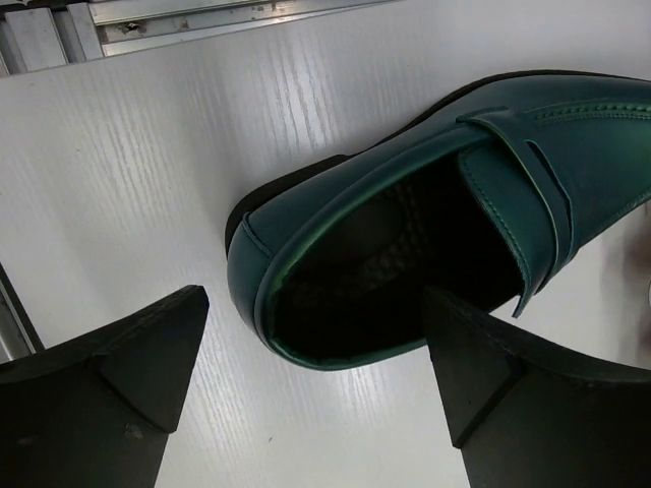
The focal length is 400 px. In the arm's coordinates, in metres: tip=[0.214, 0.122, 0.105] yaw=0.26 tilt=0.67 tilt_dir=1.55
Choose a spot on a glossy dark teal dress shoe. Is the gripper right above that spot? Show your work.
Glossy dark teal dress shoe: at (478, 200)
Spot straight below the gripper: (284, 237)
Offset right in the image ~ 0.075 m
Offset up in the image ~ 0.031 m
Image right, in the arm's axes = (cos(yaw), sin(yaw)) = (cos(0.26), sin(0.26)) = (0.966, 0.257)
Image up, in the arm's axes = (-sin(yaw), cos(yaw)) = (-0.257, 0.966)
Move = offset right * image right + offset up * image up = 0.075 * (0.966, 0.257) + 0.031 * (-0.257, 0.966) = (0.064, 0.049) m
New position = tip + move = (0.214, 0.122) + (0.064, 0.049) = (0.278, 0.171) m
Length of the move = sqrt(0.064**2 + 0.049**2) = 0.081 m
Lined up (within 0.02 m)? 0.081 >= 0.02, so no
